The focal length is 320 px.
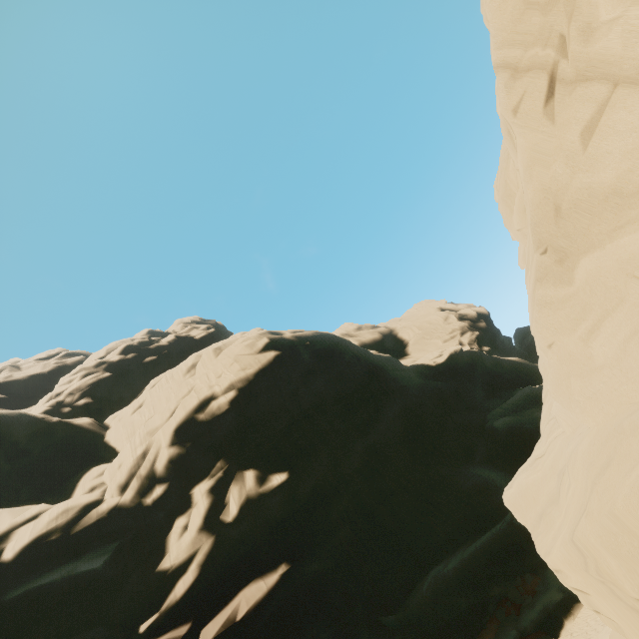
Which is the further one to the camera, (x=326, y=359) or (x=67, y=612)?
(x=326, y=359)

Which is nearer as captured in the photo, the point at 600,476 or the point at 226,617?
the point at 600,476

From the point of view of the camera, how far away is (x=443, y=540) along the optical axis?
1013 inches

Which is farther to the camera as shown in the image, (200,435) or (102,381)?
(102,381)

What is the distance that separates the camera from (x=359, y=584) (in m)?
24.0

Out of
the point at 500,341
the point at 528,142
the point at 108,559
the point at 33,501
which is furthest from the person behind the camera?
the point at 500,341

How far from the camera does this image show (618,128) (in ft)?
28.3

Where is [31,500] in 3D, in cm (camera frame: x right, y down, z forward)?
(-2762, 1738, 3064)

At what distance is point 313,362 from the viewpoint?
40750 mm

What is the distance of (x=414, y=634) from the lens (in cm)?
2270

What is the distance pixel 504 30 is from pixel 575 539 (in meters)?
16.1

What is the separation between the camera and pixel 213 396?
3153 cm

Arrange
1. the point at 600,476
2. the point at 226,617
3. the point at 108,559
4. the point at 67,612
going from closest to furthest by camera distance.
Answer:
the point at 600,476
the point at 226,617
the point at 67,612
the point at 108,559

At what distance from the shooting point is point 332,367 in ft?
135

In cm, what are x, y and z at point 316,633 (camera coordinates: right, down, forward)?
(-25, 2264, 2303)

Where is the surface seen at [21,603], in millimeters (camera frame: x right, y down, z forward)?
(-20988, 20004, 22500)

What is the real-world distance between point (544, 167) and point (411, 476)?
30351 millimetres

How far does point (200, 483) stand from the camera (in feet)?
89.8

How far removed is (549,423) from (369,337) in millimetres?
63490

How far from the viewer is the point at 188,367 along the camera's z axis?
40906 mm

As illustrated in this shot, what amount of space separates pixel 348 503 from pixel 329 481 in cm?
241

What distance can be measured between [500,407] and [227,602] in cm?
3731

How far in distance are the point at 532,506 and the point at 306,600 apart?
1869cm
